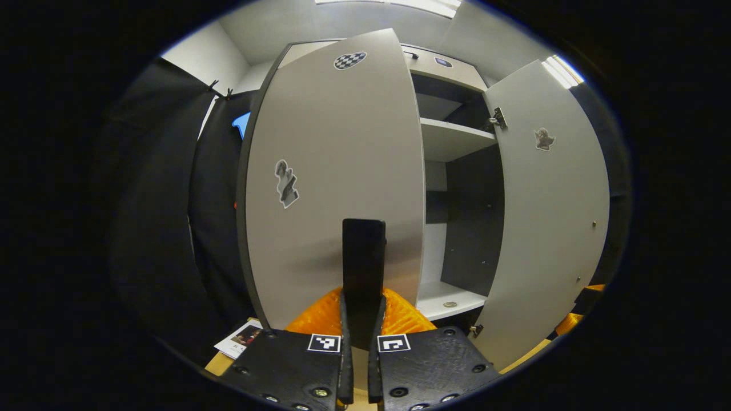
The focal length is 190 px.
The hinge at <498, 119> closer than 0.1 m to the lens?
No
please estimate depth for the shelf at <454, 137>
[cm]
32.6 cm
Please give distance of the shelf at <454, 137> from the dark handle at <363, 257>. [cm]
35.4 cm
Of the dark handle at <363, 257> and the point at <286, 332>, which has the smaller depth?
The point at <286, 332>
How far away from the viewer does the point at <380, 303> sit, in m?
0.105 m
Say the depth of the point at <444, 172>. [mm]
570 mm
